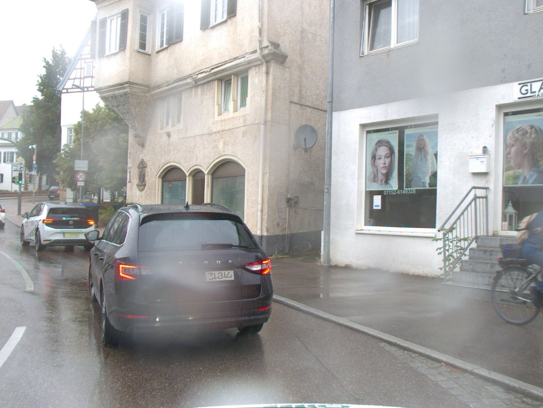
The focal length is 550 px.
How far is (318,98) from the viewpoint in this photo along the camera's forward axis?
1707cm

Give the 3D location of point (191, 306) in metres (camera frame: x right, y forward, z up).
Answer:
(-0.74, 5.09, -0.91)

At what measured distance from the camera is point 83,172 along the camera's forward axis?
115ft

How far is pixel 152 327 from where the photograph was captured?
196 inches

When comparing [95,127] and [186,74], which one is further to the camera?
[95,127]

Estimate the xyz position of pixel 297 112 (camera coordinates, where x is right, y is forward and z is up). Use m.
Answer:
(0.78, 16.34, 2.61)

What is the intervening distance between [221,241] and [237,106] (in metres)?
12.3

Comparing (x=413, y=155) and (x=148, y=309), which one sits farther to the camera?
(x=413, y=155)

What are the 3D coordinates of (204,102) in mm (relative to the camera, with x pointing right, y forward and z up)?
(-2248, 18494, 3256)

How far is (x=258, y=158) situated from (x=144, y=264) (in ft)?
36.6

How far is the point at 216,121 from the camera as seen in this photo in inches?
703

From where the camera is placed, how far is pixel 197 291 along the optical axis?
5084 mm

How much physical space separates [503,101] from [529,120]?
1.91ft

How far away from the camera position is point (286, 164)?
1592 centimetres

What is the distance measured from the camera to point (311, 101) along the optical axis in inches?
664

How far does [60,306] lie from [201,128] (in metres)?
6.98

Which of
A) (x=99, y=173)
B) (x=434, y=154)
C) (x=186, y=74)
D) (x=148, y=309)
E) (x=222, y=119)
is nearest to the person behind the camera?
(x=148, y=309)

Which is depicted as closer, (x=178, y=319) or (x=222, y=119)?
(x=178, y=319)

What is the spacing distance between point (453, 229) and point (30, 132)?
70.0m

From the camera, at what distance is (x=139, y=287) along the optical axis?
5.06 metres

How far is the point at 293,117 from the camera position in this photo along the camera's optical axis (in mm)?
16201

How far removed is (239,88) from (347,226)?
639 cm

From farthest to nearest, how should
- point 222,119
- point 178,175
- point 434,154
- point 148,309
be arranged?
point 178,175
point 222,119
point 434,154
point 148,309
